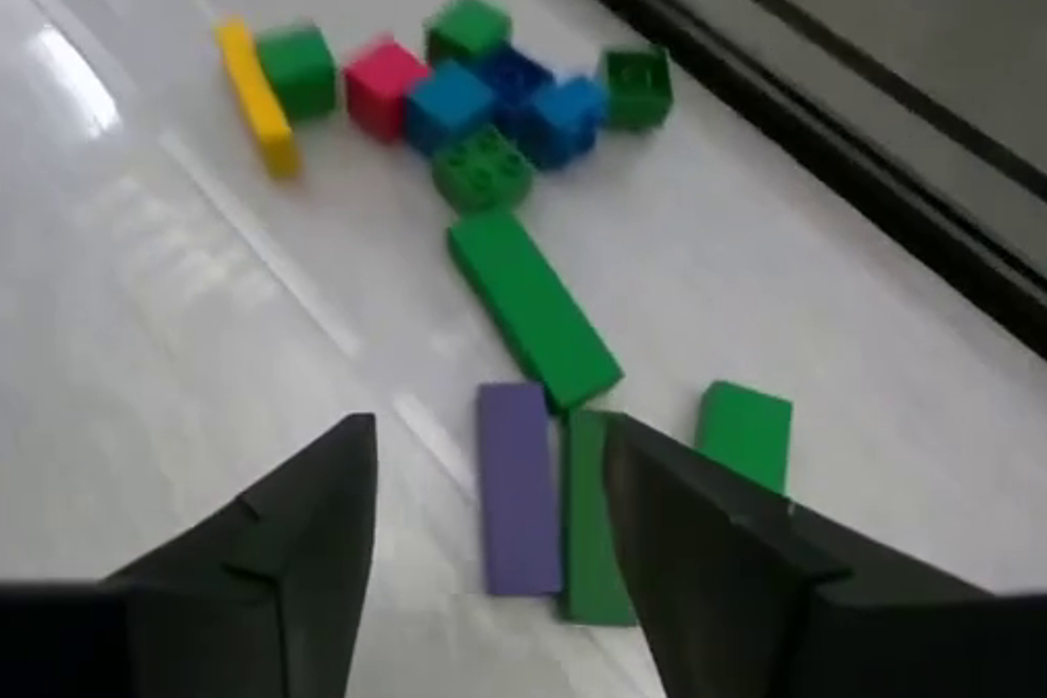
[request] Name the side of the long yellow block @ x=257, y=103 where the small blue block @ x=453, y=103 isn't, left or right.
(1) left
(2) right
[reply] 1
[request] Suppose the green square brick @ x=295, y=55 gets flicked horizontally so it crosses the whole picture before leaving. Does it go left or right?
(1) left
(2) right
[reply] 2
[request] Suppose the lens faces south horizontally: is the long yellow block @ x=257, y=103 more to the west or east of the image centre?
(1) west
(2) east
[reply] 2
[request] Supposing the image were spun a quarter turn four times, would the long green block @ x=555, y=344 lie to the left or right of the red cube @ x=382, y=73?
(1) left
(2) right
[reply] 2
[request] Which piece, right or left, would the red cube @ x=382, y=73 land in if the picture were sliced top to bottom at a point between the long green block @ x=555, y=344 and the red cube @ x=382, y=73?
(1) left
(2) right
[reply] 1
